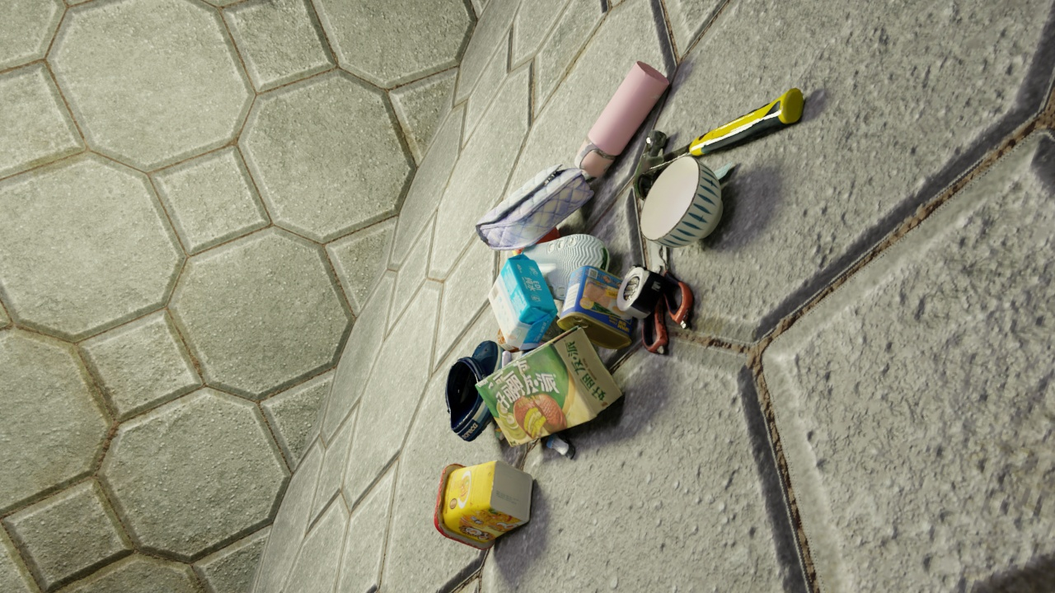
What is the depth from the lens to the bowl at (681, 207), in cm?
95.8
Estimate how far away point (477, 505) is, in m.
1.076
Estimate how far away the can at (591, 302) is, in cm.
103.6
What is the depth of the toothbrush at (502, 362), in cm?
123.1
